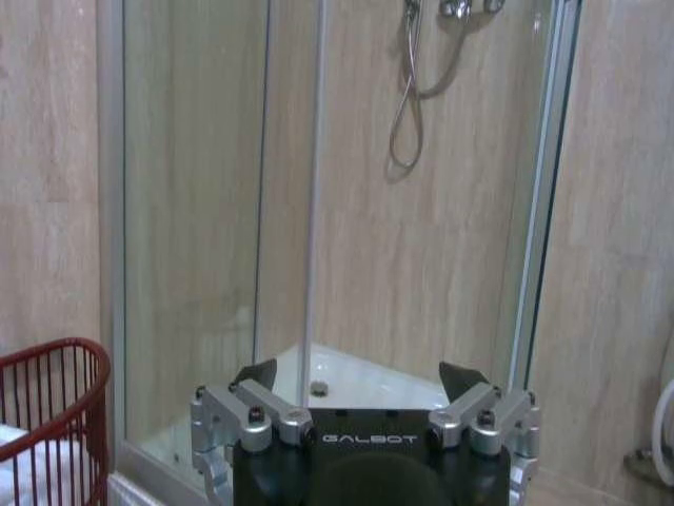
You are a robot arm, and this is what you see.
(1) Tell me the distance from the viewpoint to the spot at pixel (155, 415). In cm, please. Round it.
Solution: about 77 centimetres
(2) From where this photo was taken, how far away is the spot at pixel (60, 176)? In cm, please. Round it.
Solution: about 65 centimetres
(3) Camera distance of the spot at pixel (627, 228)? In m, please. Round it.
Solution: about 1.03 metres
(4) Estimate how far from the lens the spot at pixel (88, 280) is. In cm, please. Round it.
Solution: about 71 centimetres
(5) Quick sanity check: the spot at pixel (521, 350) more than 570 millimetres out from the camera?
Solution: yes
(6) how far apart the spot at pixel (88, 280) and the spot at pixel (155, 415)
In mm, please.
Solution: about 261 millimetres
